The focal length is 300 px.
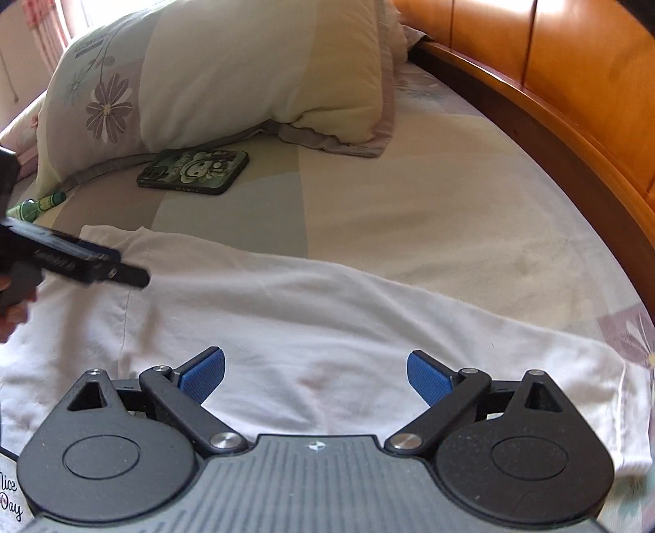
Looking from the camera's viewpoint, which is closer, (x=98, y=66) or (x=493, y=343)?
(x=493, y=343)

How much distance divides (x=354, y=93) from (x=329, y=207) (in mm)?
161

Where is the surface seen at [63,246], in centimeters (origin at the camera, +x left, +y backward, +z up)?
(18.4, -16.5, 2.7)

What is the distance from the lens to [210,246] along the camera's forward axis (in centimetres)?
26.6

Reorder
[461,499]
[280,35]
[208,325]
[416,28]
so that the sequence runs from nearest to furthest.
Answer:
1. [461,499]
2. [208,325]
3. [280,35]
4. [416,28]

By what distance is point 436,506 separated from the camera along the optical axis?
3.9 centimetres

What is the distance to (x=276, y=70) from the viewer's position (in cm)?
29.6

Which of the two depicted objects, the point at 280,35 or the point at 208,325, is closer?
the point at 208,325

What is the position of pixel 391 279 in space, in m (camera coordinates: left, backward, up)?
(-0.055, -0.222, 0.003)

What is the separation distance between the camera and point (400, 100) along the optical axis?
0.42 m

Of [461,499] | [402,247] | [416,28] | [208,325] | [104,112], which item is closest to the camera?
[461,499]

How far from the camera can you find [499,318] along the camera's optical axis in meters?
0.19

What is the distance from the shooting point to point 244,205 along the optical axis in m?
0.30

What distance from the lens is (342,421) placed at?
164 mm

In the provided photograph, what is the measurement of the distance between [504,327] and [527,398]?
5.38 inches

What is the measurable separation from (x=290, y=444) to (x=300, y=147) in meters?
0.36

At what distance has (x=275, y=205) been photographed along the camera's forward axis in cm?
29.7

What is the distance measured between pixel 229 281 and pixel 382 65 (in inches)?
14.57

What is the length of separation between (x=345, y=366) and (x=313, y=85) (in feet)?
1.00

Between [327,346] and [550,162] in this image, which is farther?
[550,162]

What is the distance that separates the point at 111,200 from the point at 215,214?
0.678 ft

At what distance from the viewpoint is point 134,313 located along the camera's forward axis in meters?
0.23

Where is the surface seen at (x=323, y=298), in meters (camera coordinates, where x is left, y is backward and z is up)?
(-0.005, -0.217, -0.011)
